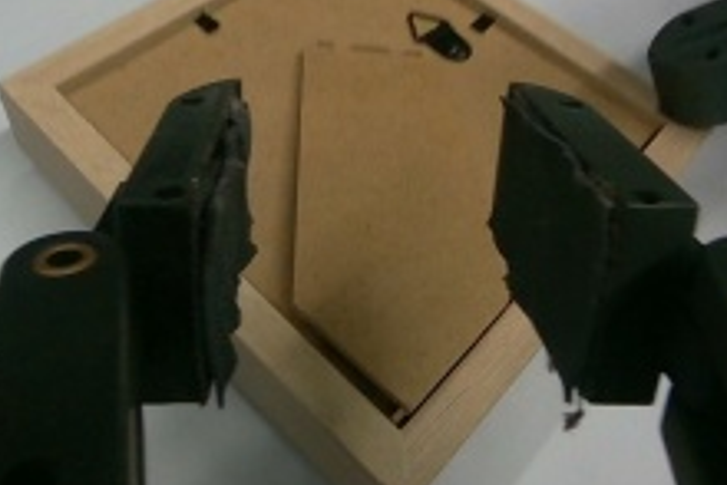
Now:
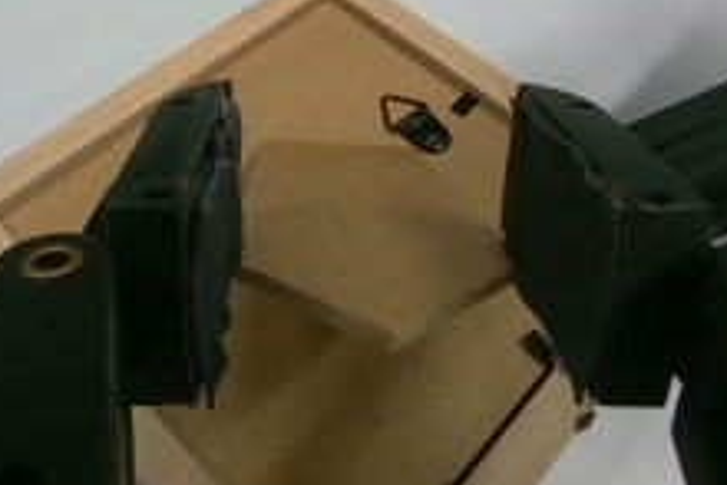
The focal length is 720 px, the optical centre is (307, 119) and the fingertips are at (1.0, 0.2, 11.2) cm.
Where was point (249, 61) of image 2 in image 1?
out of view
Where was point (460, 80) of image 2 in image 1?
[479, 3]
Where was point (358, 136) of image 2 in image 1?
[388, 45]
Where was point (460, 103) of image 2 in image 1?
[479, 22]
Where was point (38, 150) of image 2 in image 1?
[98, 38]
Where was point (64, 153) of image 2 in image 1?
[122, 42]
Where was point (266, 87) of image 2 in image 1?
[302, 0]
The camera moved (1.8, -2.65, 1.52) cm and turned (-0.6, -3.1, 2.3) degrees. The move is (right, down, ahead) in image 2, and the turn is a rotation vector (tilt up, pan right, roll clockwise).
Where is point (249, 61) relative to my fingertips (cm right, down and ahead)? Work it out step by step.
Same point in image 1: out of view, so can't triangulate
Estimated depth ≈ 18.4 cm
Right of the camera = (x − centre x) × depth ÷ focal length = (249 − 307) × 18.4 ÷ 720 = -1.5 cm
Down from the camera = (y − centre y) × depth ÷ focal length = (61 − 119) × 18.4 ÷ 720 = -1.5 cm
From the fingertips = (right, down, depth) − fingertips = (-1.5, -1.5, 18.4) − (1.0, 0.2, 11.2) = (-2.5, -1.7, 7.2) cm
Would the fingertips close on that exact spot? no
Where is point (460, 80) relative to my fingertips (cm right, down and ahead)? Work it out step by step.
Same point in image 1: (479, 3)
Lens distortion: small
Corrected for the turn = (479, 3) rotated by (0.6, 3.1, -2.3) degrees = (516, -14)
Parallax in y = -14 − 80 = -94 px
Pixels from centre = -14 − 119 = -133 px
Depth = (focal length × move down − pixels from centre × move ahead) ÷ parallax = (720 × (-2.65) − (-133) × 1.52) ÷ (-94) = (-1908 − (-202.16)) ÷ (-94) = -1705.84 ÷ (-94) = 18.1 cm
Right of the camera = (x − centre x) × depth ÷ focal length = (460 − 307) × 18.1 ÷ 720 = 3.8 cm
Down from the camera = (y − centre y) × depth ÷ focal length = (80 − 119) × 18.1 ÷ 720 = -1.0 cm
From the fingertips = (right, down, depth) − fingertips = (3.8, -1.0, 18.1) − (1.0, 0.2, 11.2) = (2.8, -1.2, 6.9) cm
Would the fingertips close on that exact spot? no
